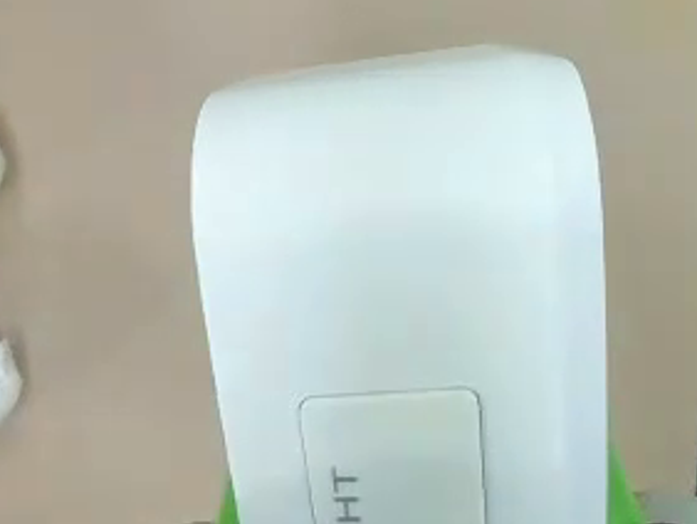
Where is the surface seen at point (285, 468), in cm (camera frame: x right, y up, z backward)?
(-0.8, -2.5, -10.5)

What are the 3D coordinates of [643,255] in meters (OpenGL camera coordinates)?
(0.136, 0.002, -0.398)

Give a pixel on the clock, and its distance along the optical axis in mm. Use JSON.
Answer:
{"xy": [406, 243], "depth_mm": 96}

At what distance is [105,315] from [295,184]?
1.083 ft

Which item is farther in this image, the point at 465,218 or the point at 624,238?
the point at 624,238

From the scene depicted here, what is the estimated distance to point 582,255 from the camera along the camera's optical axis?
0.097m

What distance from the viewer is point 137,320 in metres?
0.406

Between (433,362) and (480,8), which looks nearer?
(433,362)

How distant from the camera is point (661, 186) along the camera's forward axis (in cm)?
39.0

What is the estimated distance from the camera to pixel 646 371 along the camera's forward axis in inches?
16.19

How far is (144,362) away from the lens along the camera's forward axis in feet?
1.348

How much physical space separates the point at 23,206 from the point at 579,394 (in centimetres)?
34.5

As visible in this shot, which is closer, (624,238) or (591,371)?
(591,371)

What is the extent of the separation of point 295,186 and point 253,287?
1.2cm

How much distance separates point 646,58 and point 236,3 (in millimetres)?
183

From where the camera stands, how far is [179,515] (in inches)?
16.92

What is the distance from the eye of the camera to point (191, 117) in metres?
0.384

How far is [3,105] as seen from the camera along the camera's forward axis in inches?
15.11
